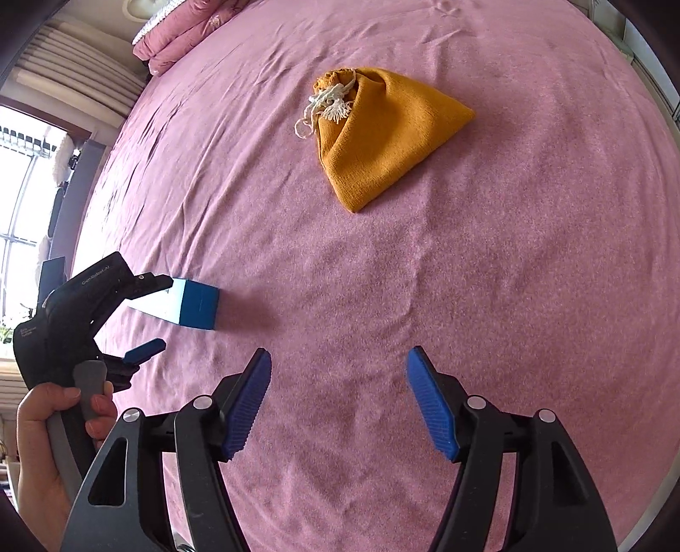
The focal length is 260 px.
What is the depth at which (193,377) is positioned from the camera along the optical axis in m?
0.26

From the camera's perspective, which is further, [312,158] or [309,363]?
[312,158]

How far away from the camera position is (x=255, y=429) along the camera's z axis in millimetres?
216

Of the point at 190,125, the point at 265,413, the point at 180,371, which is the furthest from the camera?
the point at 190,125

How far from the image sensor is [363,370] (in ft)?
0.60

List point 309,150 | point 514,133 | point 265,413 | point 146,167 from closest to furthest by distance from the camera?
1. point 514,133
2. point 265,413
3. point 309,150
4. point 146,167

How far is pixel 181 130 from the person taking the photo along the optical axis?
0.39 metres

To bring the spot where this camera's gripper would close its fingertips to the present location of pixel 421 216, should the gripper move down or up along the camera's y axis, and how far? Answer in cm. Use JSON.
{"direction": "up", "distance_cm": 8.7}

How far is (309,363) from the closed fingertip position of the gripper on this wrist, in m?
0.08

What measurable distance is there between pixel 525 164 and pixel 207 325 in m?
0.33

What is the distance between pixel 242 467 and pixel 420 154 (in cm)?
34.1

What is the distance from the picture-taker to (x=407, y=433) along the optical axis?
163 millimetres

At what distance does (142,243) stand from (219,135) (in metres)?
0.24

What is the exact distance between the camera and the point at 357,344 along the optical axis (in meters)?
0.19

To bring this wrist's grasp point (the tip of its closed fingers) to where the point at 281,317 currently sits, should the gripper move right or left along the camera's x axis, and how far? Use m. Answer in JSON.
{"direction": "left", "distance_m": 0.050}

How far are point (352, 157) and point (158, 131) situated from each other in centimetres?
64.2

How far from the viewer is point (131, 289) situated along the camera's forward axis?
0.568ft

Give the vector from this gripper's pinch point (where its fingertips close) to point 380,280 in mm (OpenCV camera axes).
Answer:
(29, -40, 60)

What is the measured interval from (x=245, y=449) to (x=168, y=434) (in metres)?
0.20

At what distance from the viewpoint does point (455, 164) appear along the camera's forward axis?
17.3 centimetres

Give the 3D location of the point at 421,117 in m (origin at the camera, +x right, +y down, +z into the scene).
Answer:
(0.064, -0.129, 0.164)

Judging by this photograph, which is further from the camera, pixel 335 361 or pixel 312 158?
pixel 312 158

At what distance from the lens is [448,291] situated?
6.59 inches

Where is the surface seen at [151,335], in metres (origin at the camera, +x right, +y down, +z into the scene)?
(-0.280, 0.075, 0.314)

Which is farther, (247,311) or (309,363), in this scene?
(247,311)

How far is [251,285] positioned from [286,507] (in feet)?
0.76

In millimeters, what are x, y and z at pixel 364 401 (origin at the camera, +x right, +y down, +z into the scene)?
(19, 87, 181)
